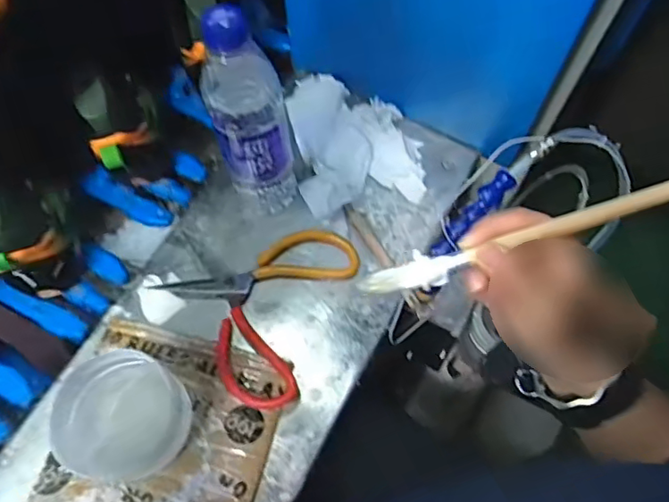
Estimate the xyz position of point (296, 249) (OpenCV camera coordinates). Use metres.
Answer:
(-0.038, -0.001, 0.591)

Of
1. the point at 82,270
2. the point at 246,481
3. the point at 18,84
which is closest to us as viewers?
the point at 246,481

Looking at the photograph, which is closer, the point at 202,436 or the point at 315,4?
the point at 202,436

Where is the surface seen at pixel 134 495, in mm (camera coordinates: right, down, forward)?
(-165, 202, 484)

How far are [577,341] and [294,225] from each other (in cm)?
33.1

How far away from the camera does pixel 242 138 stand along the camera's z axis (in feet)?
1.62

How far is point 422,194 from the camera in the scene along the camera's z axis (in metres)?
0.62

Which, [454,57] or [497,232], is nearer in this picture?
[497,232]

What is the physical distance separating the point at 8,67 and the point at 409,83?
390 millimetres

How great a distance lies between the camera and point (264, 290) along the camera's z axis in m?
0.57

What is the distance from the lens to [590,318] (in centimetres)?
33.7

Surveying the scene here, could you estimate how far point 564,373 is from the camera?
0.37 meters

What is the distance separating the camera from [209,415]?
20.13 inches

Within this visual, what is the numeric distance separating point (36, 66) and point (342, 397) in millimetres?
418

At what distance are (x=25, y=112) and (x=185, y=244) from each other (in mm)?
189

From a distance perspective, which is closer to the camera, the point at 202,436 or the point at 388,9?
the point at 202,436

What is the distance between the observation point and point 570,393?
0.38 m

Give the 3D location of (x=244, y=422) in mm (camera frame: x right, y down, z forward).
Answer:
(-79, 152, 511)

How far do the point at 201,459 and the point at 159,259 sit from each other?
0.20 m

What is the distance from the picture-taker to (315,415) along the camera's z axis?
523 millimetres

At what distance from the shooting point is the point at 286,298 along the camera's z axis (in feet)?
1.87

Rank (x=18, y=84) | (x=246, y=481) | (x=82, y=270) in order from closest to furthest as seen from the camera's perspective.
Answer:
(x=246, y=481) → (x=18, y=84) → (x=82, y=270)

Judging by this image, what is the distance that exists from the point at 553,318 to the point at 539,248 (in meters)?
0.04
